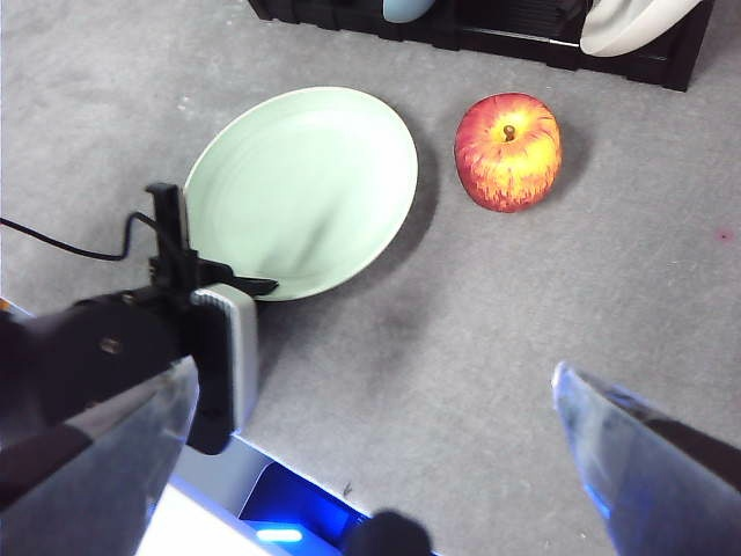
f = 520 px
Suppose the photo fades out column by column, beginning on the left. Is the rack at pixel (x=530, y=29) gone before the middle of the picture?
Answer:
no
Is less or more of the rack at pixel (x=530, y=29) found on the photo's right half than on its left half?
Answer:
more
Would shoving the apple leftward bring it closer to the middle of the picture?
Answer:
yes
